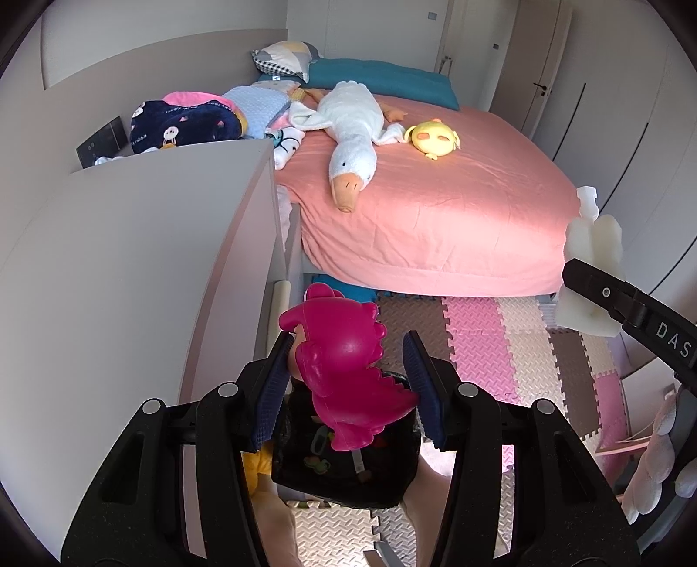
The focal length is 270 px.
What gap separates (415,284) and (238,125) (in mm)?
812

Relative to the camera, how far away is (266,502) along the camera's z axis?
1.697 ft

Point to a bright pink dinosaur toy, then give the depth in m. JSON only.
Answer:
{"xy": [344, 371], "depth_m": 0.091}

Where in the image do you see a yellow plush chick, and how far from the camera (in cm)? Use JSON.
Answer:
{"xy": [434, 138], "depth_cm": 91.1}

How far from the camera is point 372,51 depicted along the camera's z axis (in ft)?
6.577

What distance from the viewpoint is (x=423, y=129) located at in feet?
3.025

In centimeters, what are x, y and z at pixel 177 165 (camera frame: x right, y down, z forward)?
(-23.2, -15.2, 28.3)

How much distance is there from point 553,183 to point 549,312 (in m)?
0.674

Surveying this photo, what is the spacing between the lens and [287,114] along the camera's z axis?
2.815 ft

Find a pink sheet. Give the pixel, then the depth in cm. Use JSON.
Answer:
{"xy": [458, 210], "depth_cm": 79.1}

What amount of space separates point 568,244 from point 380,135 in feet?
3.145

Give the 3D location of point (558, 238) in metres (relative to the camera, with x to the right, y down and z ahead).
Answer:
(0.840, -0.161, 0.840)

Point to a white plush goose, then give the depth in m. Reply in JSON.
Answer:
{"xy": [353, 135], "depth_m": 0.777}

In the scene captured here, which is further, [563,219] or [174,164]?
[563,219]

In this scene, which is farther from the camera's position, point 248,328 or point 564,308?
point 248,328

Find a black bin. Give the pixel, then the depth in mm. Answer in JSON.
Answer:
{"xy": [349, 476], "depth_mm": 634}

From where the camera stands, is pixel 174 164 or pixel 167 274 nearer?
pixel 167 274

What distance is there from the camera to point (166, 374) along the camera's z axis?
13.6 centimetres

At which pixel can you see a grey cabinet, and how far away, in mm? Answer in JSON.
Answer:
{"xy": [131, 262], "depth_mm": 183}

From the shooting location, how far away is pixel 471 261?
915 mm

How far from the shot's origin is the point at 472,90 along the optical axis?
304.5 centimetres

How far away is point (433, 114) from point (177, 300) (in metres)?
1.686

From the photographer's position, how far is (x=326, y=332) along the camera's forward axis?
0.310 ft
